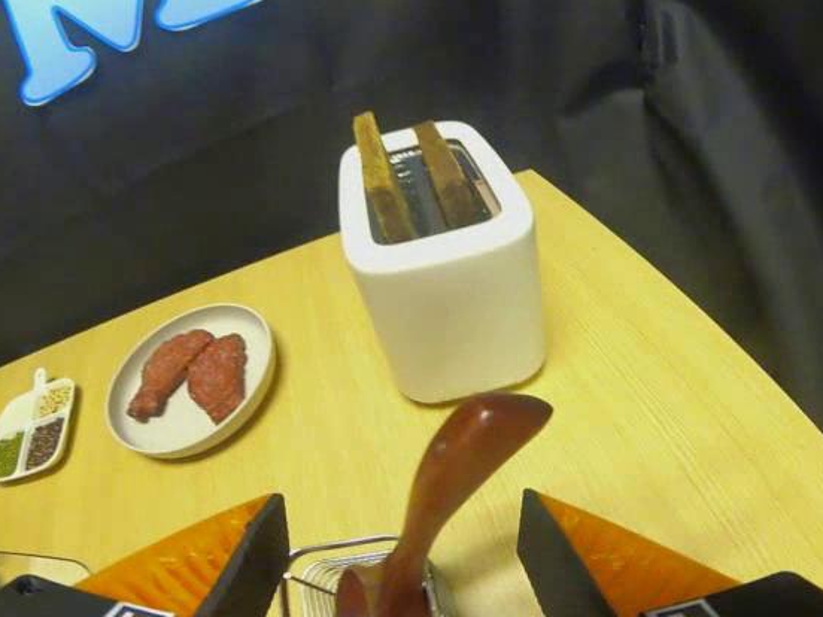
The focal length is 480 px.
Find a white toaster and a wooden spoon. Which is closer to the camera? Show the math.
White toaster: pixel (443, 282), depth ≈ 27.5 cm
Wooden spoon: pixel (421, 535), depth ≈ 15.9 cm
Compare the depths: 15.9 < 27.5
Answer: wooden spoon
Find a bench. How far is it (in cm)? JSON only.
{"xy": [667, 431], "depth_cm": 29.4}
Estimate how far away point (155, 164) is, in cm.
51.4
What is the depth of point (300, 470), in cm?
34.5
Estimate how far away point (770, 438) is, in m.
0.258
